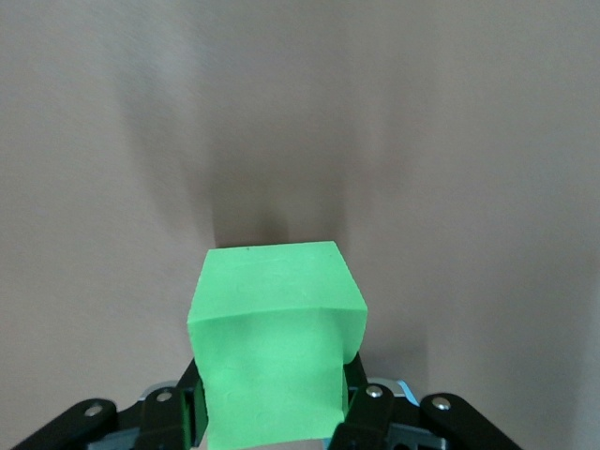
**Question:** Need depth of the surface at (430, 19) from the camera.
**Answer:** 16.6cm

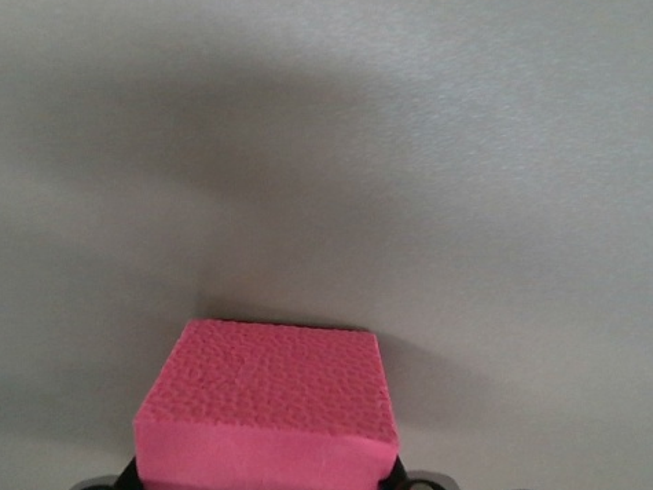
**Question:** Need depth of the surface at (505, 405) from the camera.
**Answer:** 18.4cm

